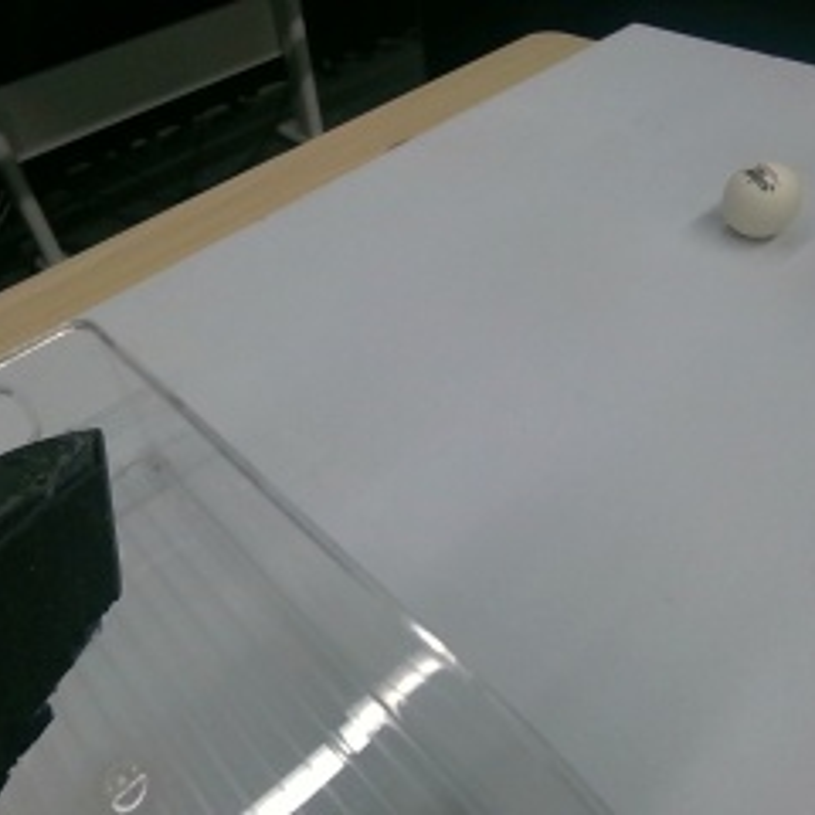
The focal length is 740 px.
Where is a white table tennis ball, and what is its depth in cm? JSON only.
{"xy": [758, 198], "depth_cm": 38.3}
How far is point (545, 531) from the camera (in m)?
0.294
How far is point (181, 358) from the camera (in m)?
0.386
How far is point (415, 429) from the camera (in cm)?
33.7
